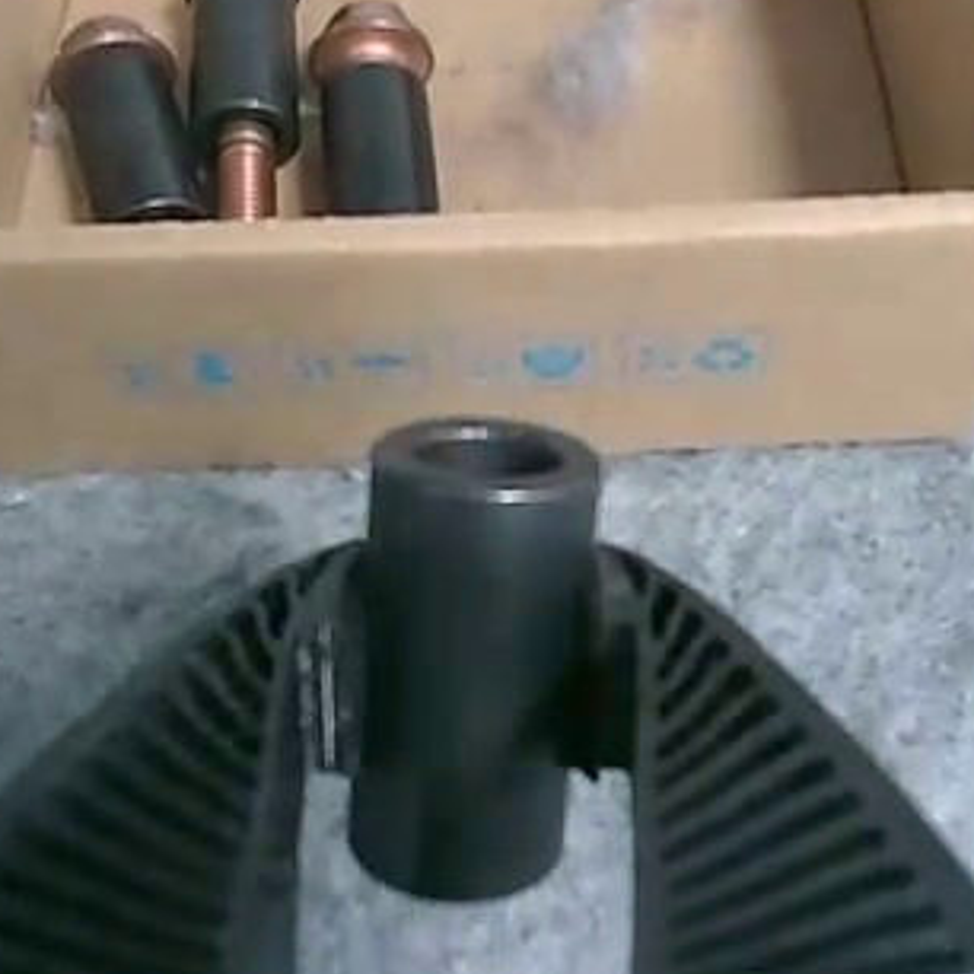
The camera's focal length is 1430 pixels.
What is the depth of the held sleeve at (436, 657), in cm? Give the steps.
True size ≈ 2.2 cm
Edges: (337, 655), (598, 662)
Apparent size = √((598 - 337)² + (662 - 655)²) = 261 px
Depth = focal length × true size / apparent size = 1430 × 2.2 / 261 = 12.1 cm
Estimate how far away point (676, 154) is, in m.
0.241
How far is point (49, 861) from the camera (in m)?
0.085
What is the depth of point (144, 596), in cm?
19.6
